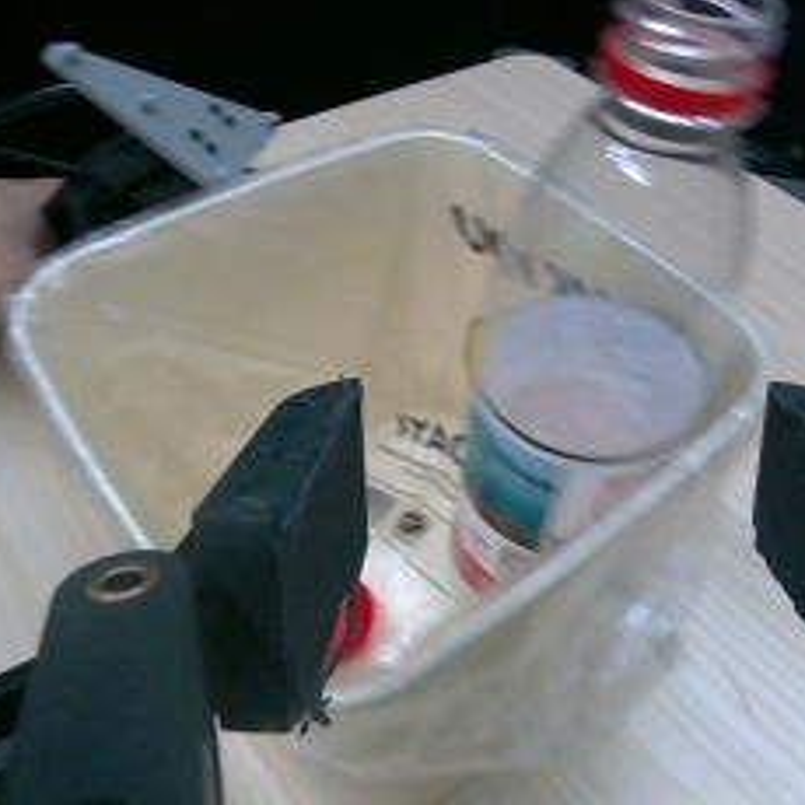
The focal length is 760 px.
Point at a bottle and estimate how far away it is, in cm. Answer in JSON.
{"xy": [586, 358], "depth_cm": 17.3}
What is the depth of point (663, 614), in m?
0.213
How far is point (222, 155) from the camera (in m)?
0.299
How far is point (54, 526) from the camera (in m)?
0.315
